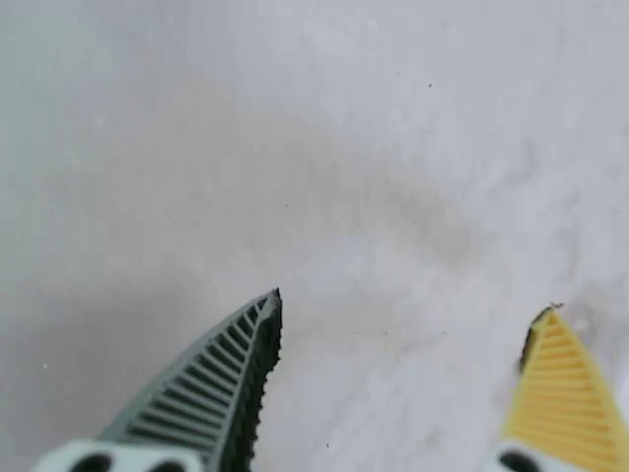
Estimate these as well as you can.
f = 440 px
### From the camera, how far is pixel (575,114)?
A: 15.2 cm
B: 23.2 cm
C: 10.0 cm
A

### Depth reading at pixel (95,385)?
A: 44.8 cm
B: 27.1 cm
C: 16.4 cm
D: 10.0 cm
C

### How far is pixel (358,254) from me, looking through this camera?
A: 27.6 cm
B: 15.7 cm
B

